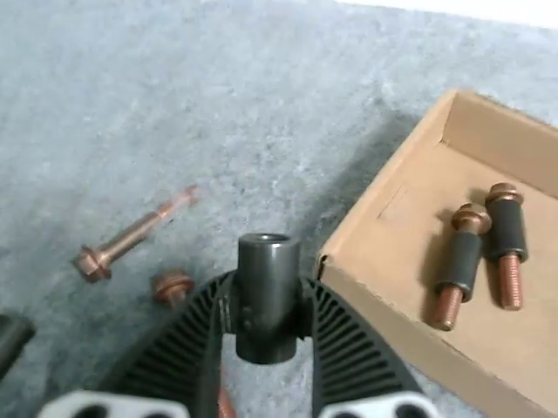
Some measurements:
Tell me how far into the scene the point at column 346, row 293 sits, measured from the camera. 17.0 centimeters.
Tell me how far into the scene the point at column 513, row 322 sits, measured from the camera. 19.0 centimeters.
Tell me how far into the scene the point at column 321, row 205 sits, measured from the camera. 23.0 centimeters.
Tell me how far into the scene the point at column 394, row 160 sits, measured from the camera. 19.9 centimeters.
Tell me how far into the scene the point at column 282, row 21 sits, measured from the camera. 35.3 centimeters.
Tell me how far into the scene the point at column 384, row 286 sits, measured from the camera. 19.6 centimeters.
